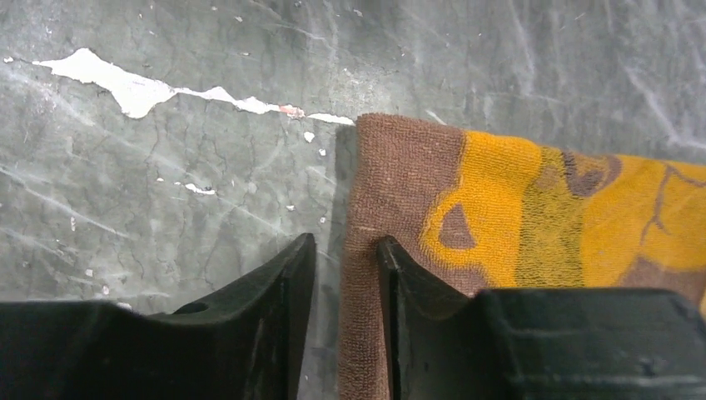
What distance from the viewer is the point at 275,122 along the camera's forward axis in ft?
0.480

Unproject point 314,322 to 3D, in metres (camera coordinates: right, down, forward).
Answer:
(-0.020, 0.053, 0.156)

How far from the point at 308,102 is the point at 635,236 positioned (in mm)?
193

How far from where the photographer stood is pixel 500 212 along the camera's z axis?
17.1cm

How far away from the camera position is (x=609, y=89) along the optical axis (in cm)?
21.5

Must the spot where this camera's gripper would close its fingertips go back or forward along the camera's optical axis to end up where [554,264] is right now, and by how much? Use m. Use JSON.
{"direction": "forward", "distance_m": 0.034}

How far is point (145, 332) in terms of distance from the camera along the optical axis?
3.6 cm

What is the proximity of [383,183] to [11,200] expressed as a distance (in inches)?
5.09

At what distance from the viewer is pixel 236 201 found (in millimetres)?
142

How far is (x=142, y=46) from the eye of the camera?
12.8 centimetres

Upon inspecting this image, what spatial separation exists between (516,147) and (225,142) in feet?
0.416

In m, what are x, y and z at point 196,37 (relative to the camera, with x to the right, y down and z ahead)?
(-0.061, -0.060, 0.135)

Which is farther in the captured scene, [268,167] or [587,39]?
[587,39]

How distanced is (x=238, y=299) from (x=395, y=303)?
34mm

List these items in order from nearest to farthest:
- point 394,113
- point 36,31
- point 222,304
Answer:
point 222,304 → point 36,31 → point 394,113

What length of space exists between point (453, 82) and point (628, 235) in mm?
131

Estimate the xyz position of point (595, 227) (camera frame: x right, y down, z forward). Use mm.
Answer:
(125, 15, 190)

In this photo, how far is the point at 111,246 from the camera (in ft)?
0.419

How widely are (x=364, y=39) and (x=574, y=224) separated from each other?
5.50 inches

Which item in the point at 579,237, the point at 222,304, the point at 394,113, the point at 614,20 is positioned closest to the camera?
the point at 222,304

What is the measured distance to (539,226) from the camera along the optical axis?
0.179 meters

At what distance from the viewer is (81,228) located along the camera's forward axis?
0.408 ft

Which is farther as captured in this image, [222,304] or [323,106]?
[323,106]

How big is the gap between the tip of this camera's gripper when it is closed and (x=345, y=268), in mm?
13

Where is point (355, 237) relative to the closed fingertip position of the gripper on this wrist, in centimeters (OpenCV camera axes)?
(0.4, -0.2, 0.4)

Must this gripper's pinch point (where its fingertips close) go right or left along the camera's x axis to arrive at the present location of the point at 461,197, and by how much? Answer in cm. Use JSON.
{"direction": "right", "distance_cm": 5.2}

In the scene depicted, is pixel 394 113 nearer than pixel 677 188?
Yes
